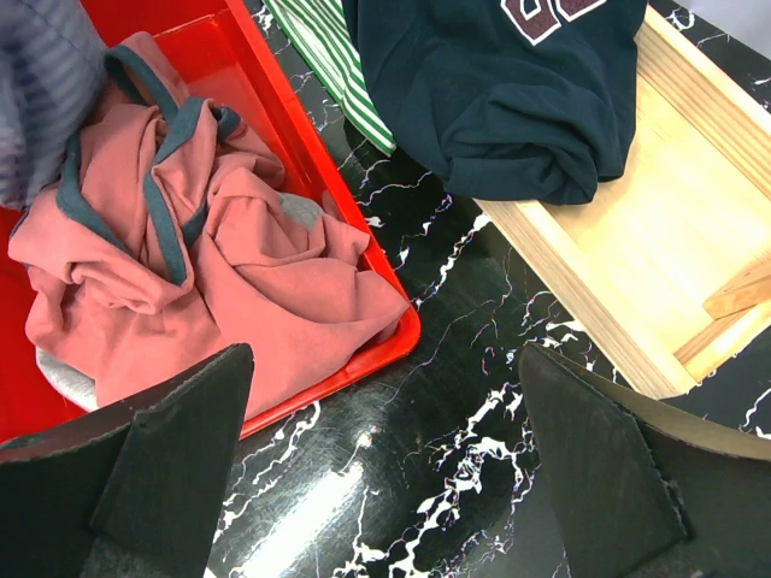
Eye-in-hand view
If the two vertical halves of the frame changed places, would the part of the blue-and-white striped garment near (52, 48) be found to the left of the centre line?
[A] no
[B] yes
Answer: A
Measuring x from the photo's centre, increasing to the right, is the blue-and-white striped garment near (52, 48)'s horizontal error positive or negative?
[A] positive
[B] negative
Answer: B
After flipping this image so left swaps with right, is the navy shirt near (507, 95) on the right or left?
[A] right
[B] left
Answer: B
